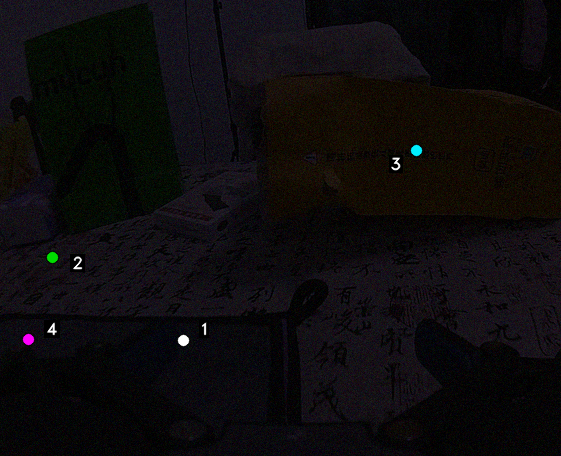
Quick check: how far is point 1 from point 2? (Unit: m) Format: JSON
{"estimate_m": 0.28}

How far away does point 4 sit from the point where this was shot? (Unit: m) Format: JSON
{"estimate_m": 0.24}

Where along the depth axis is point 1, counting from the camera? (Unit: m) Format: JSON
{"estimate_m": 0.23}

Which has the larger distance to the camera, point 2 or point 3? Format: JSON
{"estimate": "point 2"}

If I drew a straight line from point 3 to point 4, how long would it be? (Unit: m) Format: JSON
{"estimate_m": 0.35}

